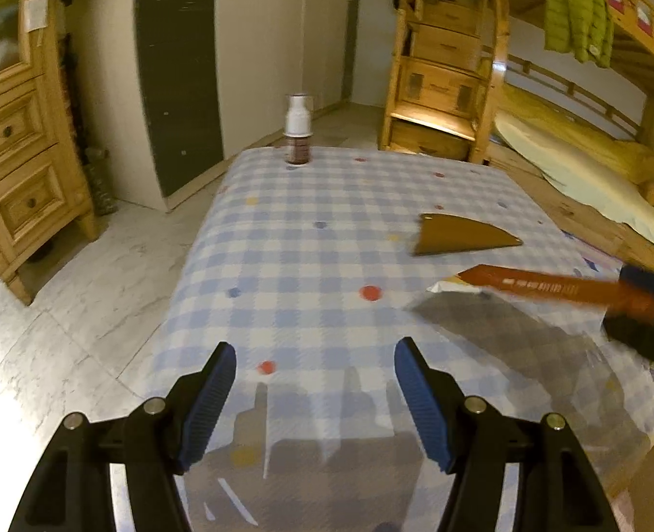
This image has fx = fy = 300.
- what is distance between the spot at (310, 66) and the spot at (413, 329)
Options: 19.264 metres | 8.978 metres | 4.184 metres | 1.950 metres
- 1.950 metres
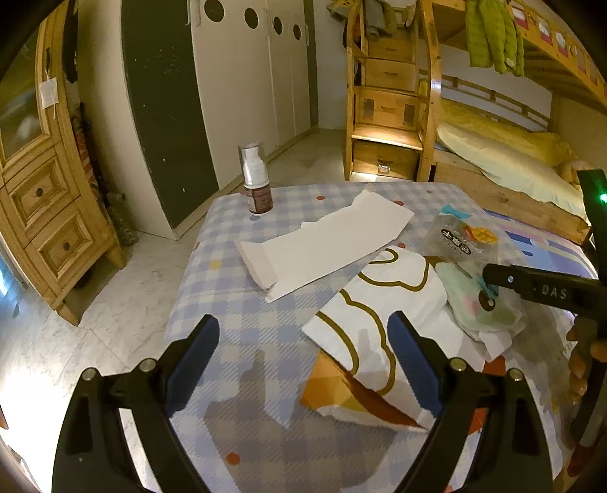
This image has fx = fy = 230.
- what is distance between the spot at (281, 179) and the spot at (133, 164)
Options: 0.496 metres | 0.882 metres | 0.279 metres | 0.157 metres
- 0.882 metres
